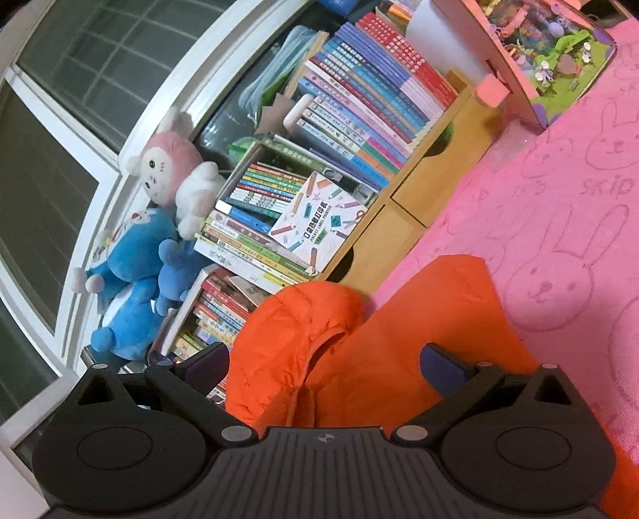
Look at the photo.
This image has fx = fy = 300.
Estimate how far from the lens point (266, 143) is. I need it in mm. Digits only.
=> 452
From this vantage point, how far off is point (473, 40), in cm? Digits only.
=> 25
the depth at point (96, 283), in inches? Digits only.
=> 17
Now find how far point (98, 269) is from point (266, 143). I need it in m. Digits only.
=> 0.40
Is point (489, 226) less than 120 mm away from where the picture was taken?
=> nope
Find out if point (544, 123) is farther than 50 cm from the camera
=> nope
